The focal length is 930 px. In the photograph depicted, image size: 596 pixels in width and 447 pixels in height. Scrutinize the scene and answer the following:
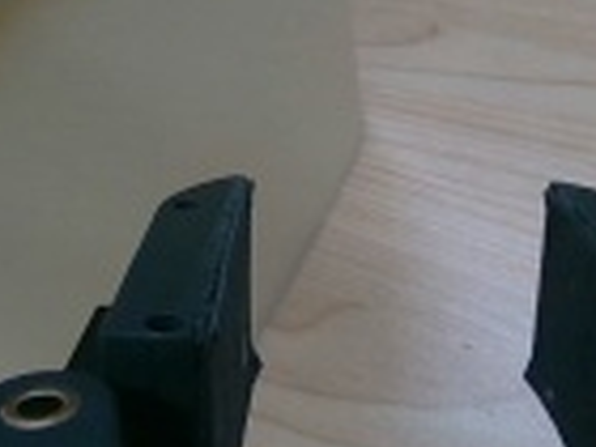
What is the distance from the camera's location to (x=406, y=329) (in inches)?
9.00

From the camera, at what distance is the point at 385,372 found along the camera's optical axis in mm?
224

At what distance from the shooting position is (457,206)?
0.805 feet

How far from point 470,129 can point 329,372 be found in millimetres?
81

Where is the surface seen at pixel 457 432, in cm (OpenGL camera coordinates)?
(3.7, -4.7, -21.2)

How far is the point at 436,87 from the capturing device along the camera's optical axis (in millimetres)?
269

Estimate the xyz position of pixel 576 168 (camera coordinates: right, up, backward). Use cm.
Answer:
(7.5, 1.5, -24.5)

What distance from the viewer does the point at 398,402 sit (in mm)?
219

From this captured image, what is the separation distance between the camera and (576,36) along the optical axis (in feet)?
0.89

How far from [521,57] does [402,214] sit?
64 mm

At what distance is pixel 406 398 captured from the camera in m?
0.22

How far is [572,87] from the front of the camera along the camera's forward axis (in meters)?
0.26

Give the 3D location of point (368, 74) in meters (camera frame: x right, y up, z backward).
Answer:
(0.021, 0.045, -0.275)

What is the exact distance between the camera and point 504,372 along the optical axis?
21.8 centimetres
